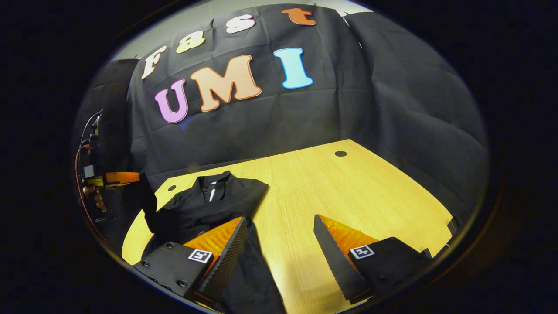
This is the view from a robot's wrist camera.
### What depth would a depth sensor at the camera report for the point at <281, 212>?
34.6cm.

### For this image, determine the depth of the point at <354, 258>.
It's 6.2cm away.

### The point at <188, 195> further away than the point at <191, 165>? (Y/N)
N

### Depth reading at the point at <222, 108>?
Around 68.7cm.

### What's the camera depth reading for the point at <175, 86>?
Its depth is about 56.7cm.

